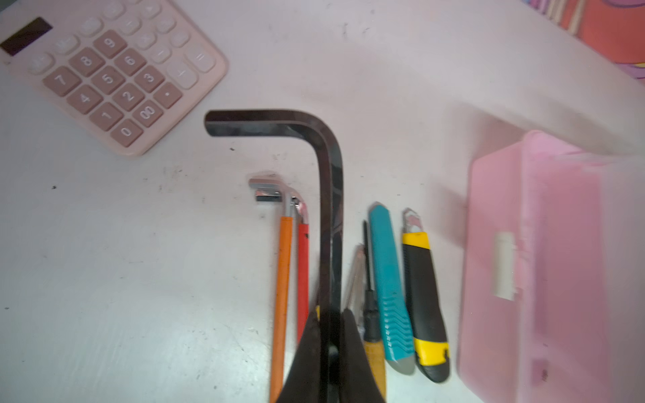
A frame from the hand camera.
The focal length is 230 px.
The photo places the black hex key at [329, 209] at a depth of seven centimetres.
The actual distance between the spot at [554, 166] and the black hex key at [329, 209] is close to thirty-five centimetres.
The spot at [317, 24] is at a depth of twenty-six centimetres.
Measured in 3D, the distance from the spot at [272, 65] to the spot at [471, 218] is twenty-eight centimetres.
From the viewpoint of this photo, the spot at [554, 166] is twenty-eight centimetres away.
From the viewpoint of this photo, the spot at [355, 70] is twenty-seven centimetres away.
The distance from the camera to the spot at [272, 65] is twenty-four centimetres.
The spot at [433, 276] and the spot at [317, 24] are thirty centimetres apart.
